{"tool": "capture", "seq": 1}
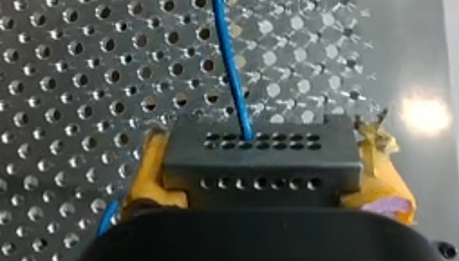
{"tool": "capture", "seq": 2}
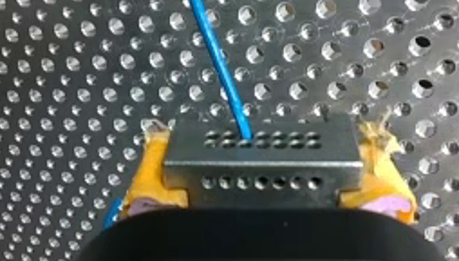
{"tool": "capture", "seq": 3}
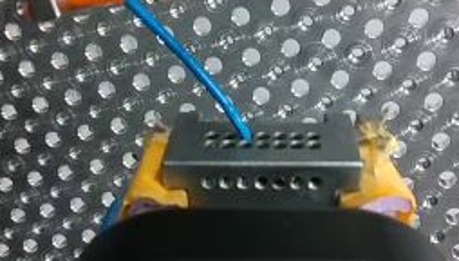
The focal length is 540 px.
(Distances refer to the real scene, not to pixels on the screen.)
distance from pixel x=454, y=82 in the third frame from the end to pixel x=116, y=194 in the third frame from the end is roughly 24 cm
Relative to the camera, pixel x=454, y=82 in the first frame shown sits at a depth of 37 cm.
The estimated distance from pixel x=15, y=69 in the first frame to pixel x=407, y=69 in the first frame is 26 cm.
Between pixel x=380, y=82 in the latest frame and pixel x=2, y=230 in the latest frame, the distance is 25 cm.
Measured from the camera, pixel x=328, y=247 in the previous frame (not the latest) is 8 cm away.
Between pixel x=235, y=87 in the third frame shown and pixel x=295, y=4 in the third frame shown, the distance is 5 cm.
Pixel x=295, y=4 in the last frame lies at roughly 28 cm from the camera.
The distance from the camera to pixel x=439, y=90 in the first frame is 36 cm.
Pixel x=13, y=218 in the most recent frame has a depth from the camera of 35 cm.
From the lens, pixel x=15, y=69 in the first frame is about 37 cm away.
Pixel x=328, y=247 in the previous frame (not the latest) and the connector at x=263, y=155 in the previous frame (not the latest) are 4 cm apart.
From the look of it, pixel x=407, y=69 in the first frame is 36 cm from the camera.
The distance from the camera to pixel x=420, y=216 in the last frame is 29 cm.
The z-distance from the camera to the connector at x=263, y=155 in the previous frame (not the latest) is 12 cm.
